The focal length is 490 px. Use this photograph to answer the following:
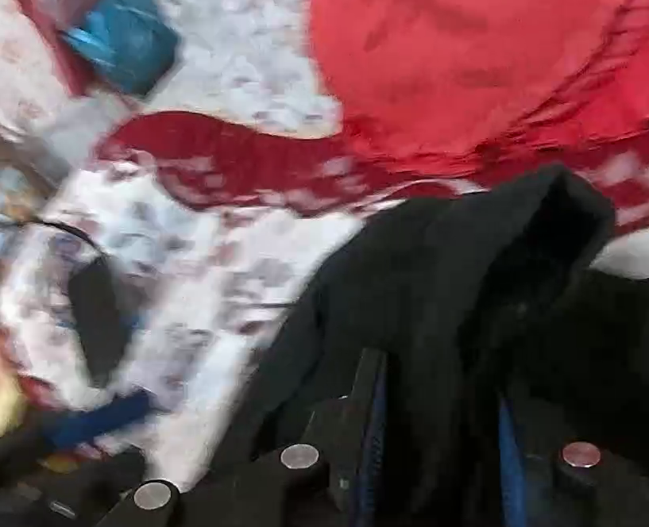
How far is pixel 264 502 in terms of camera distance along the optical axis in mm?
73

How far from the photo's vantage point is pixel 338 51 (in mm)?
418

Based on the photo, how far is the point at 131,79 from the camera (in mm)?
1101

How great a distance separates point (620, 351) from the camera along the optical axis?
16.0 cm

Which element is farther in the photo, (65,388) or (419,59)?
(65,388)

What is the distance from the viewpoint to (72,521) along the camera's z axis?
0.139 m

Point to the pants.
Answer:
[488,278]

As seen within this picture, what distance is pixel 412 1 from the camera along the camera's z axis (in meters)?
0.336

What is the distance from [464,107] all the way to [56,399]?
0.562 m

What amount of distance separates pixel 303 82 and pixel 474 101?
0.349 metres

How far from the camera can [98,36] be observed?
0.926 metres

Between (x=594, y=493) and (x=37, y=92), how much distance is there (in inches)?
67.06

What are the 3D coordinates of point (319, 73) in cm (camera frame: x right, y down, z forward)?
(-1.0, -18.7, 46.1)

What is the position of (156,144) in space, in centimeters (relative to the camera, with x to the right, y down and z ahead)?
(-25.0, -16.6, 66.8)

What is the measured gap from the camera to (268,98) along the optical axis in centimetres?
68.7

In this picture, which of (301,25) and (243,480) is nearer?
(243,480)

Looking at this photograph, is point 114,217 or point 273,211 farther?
point 114,217

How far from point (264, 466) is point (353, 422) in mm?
20
